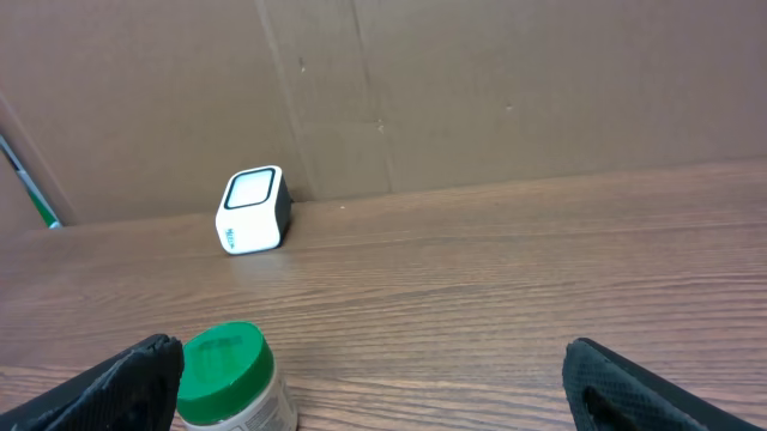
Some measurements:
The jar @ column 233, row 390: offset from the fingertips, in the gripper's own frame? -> In gripper coordinates, the offset from the fingertips to the jar @ column 233, row 390 is 3.5 inches to the left, 4.9 inches down and 3.8 inches forward.
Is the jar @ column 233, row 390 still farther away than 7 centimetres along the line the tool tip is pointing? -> Yes.
